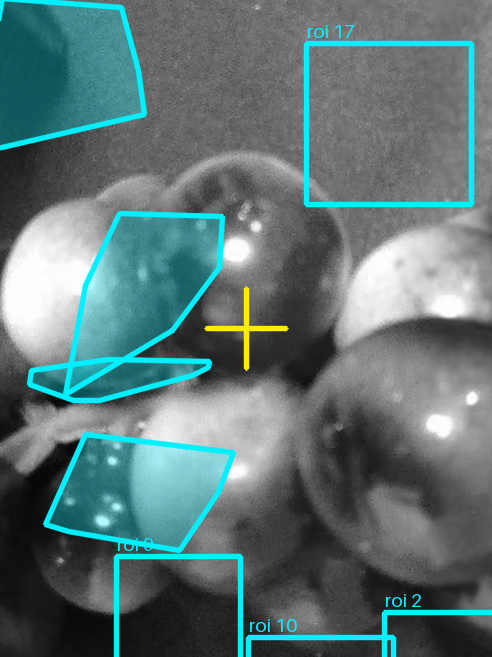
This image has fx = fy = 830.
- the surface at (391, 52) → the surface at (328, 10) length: 1.1 centimeters
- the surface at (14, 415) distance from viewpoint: 10.7 centimeters
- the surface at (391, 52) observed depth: 11.2 centimeters
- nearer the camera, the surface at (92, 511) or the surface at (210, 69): the surface at (92, 511)
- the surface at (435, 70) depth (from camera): 11.0 centimeters
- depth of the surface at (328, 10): 11.4 centimeters
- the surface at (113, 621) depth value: 13.0 centimeters
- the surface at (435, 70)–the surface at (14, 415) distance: 7.1 centimeters
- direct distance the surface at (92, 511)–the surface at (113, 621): 4.3 centimeters
